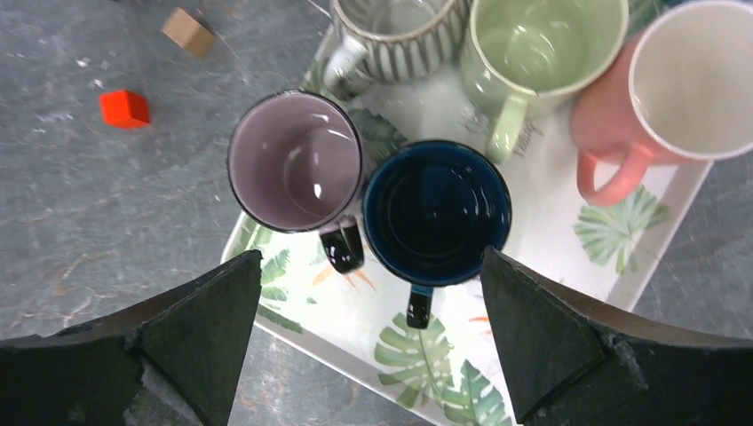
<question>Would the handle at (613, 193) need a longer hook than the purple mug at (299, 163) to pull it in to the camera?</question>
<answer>no</answer>
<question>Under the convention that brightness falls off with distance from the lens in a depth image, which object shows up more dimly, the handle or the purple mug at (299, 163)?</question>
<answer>the purple mug</answer>
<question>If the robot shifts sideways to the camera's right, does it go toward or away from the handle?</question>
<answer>toward</answer>
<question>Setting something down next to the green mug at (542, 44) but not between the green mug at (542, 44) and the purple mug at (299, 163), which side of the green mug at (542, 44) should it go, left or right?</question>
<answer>right</answer>
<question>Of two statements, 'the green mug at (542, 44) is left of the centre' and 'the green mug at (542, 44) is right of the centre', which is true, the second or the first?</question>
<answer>the second</answer>
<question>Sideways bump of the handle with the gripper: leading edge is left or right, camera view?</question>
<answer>right</answer>
